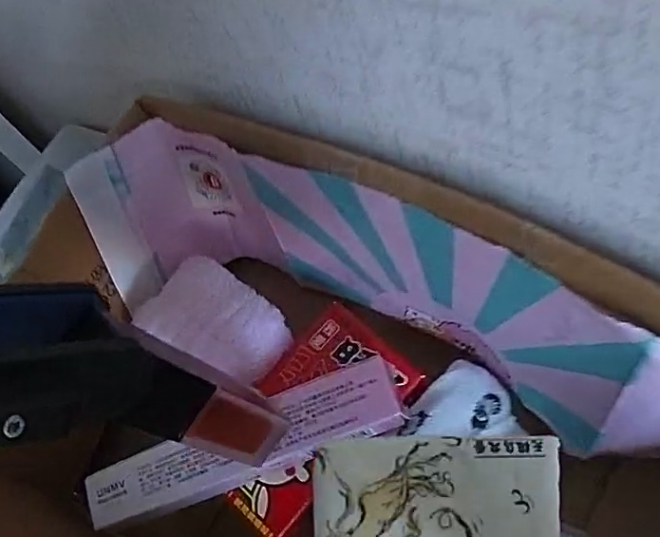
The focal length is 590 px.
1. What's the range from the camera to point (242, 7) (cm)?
about 16.9 centimeters
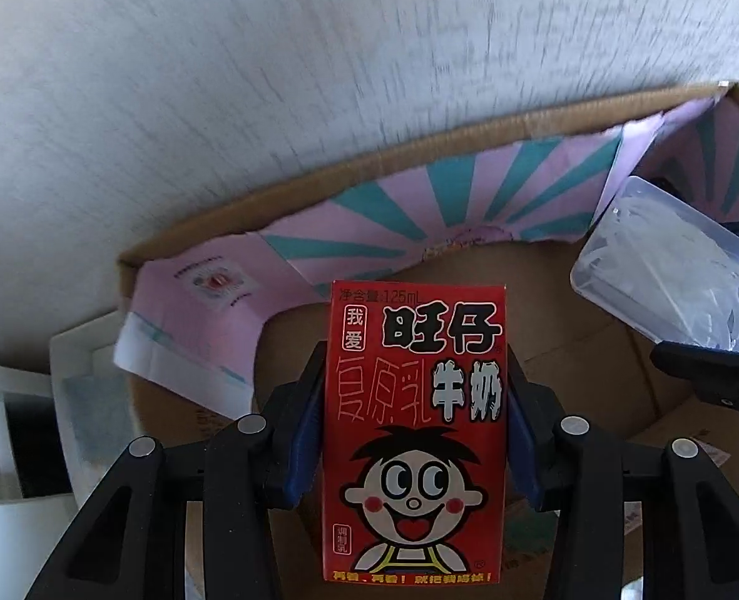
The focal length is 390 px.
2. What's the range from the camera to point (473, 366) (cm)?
about 9.6 centimeters
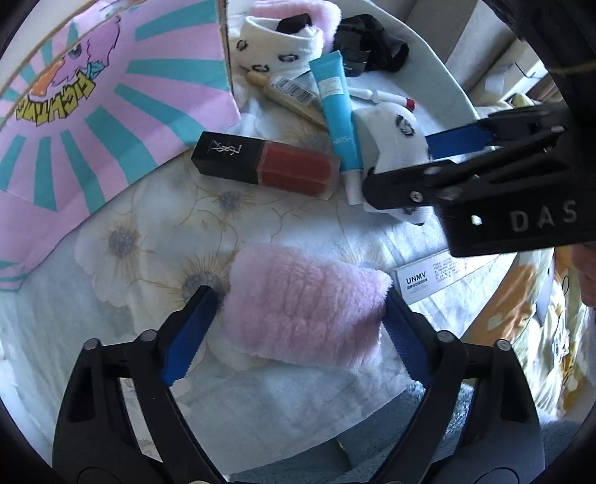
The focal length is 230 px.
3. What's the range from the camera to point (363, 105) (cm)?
about 15.9 centimeters
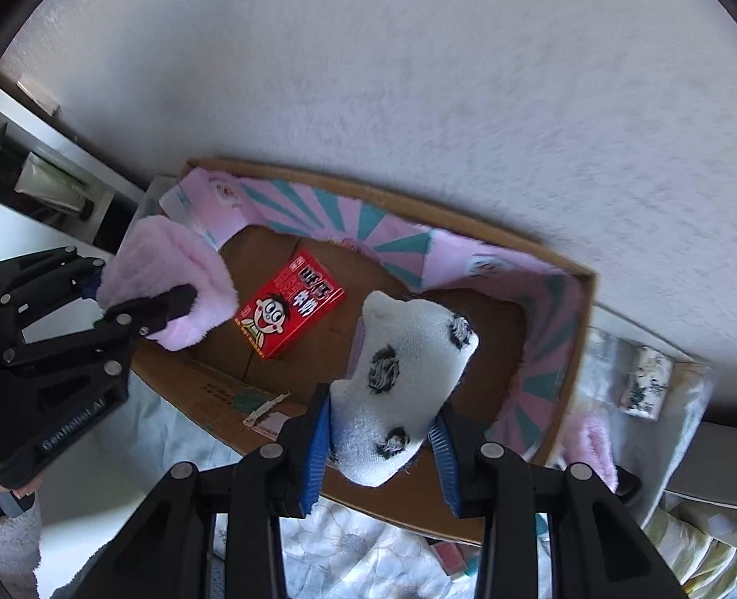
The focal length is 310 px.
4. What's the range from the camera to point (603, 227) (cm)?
about 11.4 centimeters
